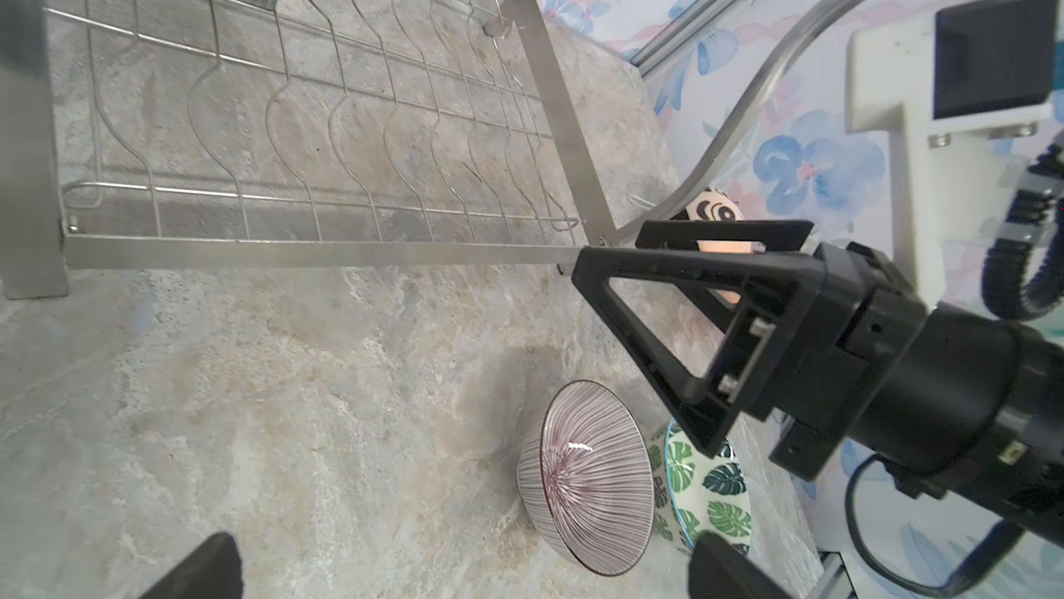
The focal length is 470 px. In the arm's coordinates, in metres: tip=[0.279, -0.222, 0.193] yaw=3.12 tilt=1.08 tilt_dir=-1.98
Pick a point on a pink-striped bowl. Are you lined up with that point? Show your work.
Pink-striped bowl: at (585, 471)
Where the gripper would land, going straight down: (243, 557)
Offset right in the picture ≈ 0.231 m
Offset up in the picture ≈ 0.052 m
Picture right, in the arm's axes = (cos(yaw), sin(yaw)) = (cos(3.12), sin(3.12)) = (-1.000, 0.022)
Picture up, in the arm's axes = (-sin(yaw), cos(yaw)) = (-0.022, -1.000)
Move = offset right × picture right + offset up × picture up = 0.231 × (-1.000, 0.022) + 0.052 × (-0.022, -1.000) = (-0.232, -0.047) m
New position = tip + move = (0.279, -0.222) + (-0.232, -0.047) = (0.047, -0.269) m
Length of the move = √((-0.232)² + (-0.047)²) = 0.237 m
Lined up (within 0.02 m)? 0.237 ≥ 0.02, so no
